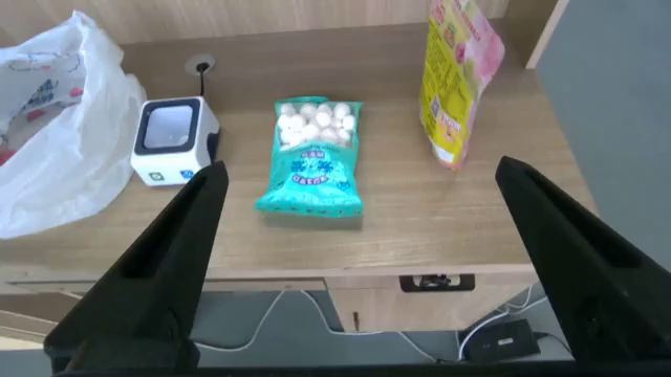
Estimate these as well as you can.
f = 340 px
How far would I have to move to get from the point at <428, 80> to the point at <314, 193> in a straight line, in cm? Digits only.
21.1
Can you estimate how far the point at <365, 359> is from the point at <80, 279>, in cm? Digits only.
78.7
Compare the depth of the point at <428, 80> and the point at <365, 359>. Which is farther?
point at <365, 359>
The point at <485, 351> vs the point at <314, 193>: is the first one nearer the camera? Yes or no?
no
